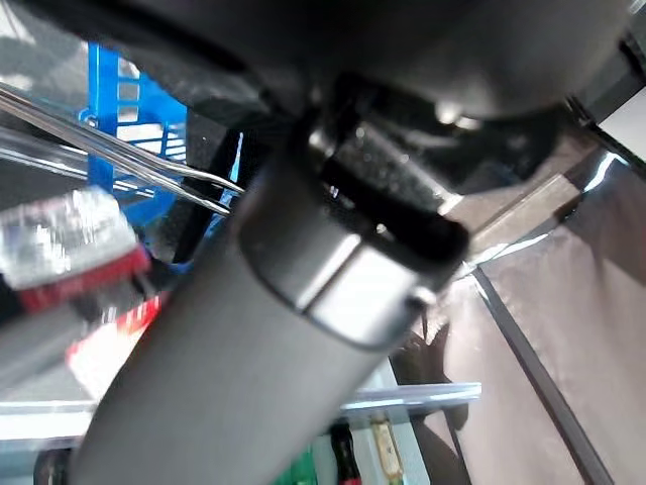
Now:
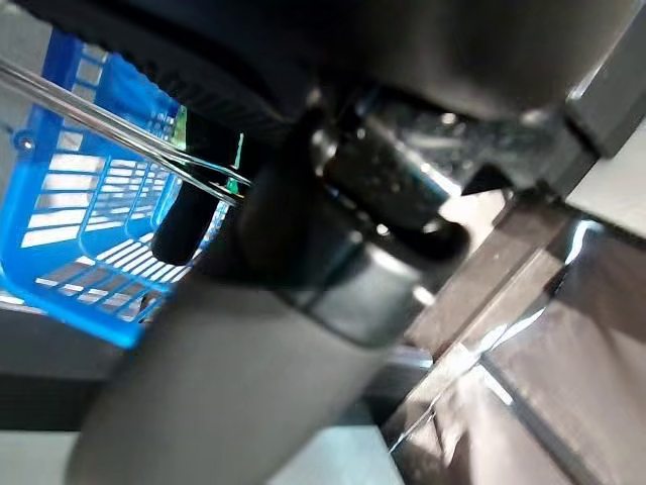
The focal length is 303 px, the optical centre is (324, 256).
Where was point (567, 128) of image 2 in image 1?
[616, 49]
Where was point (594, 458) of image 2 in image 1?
[547, 356]
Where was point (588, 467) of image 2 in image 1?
[541, 361]
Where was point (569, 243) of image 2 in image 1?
[591, 172]
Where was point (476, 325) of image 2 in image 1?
[478, 239]
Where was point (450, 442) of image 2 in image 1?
[433, 328]
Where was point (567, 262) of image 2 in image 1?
[585, 190]
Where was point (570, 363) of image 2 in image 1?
[555, 282]
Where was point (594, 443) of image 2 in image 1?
[551, 346]
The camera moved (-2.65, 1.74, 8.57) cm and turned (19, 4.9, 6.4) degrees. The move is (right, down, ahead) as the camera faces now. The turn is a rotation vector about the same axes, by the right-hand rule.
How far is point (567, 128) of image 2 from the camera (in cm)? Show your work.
Same point in image 1: (616, 49)
Lens distortion: too large to triangulate
Depth: about 55.0 cm
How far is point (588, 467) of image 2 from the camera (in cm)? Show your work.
Same point in image 1: (541, 361)
Lens distortion: too large to triangulate
Depth: about 68.2 cm
